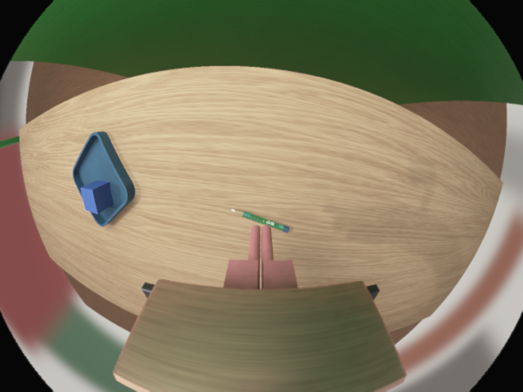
1. From the wrist camera, does the cube show up left or right of the gripper?
(a) right (b) left
(b) left
2. Find which of the tray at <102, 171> and the pencil is closer to the robot's fingertips.
(a) the tray (b) the pencil
(b) the pencil
3. Lining up with the surface at <75, 128> — what's the left/right and up/down move for the gripper?
(a) 39.4 cm left, then 13.9 cm down (b) 39.4 cm right, then 13.9 cm up (c) 39.4 cm right, then 13.9 cm down (d) 39.4 cm left, then 13.9 cm up
(d) 39.4 cm left, then 13.9 cm up
4. For the cube, give the up-or-down offset from the gripper's boresight in the wrist image. I need it in centimetres.
0.4 cm up
